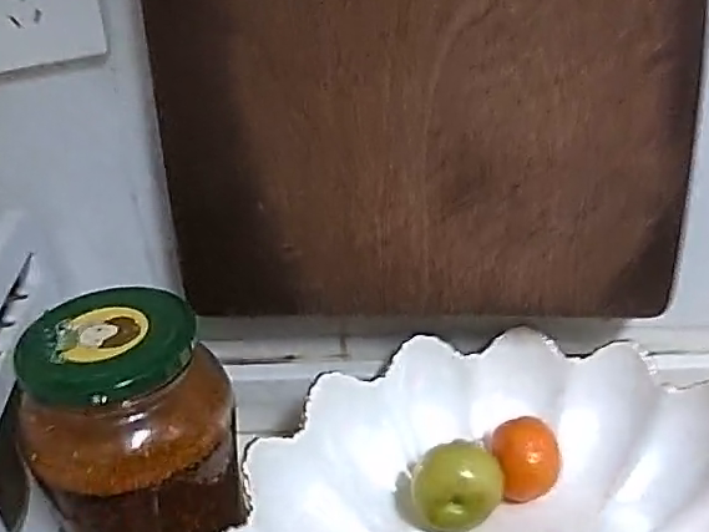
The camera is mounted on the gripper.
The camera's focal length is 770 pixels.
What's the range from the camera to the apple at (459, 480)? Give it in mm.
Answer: About 368 mm.
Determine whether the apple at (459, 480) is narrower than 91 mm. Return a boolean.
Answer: True
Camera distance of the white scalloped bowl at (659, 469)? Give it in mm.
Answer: 387 mm, roughly.
